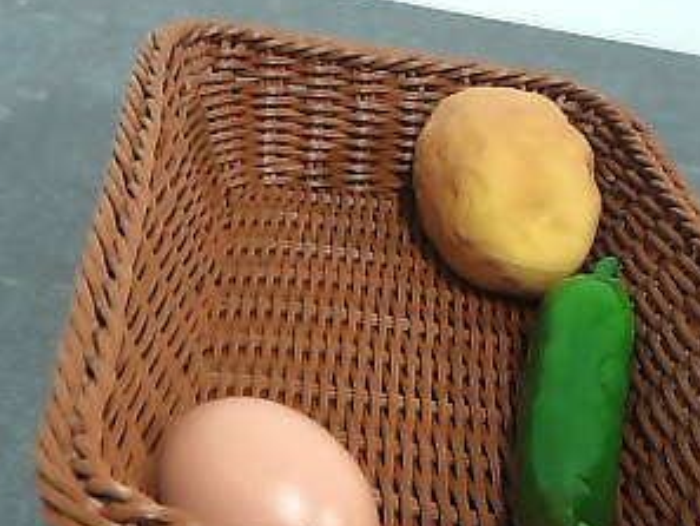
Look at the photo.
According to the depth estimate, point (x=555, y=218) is 0.370 metres from the camera.
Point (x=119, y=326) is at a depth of 0.246 metres.
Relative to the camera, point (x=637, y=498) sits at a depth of 0.312 metres.
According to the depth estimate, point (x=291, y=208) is 0.426 metres from the camera.
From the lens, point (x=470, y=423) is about 0.332 metres away.
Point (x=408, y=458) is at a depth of 0.312 metres.
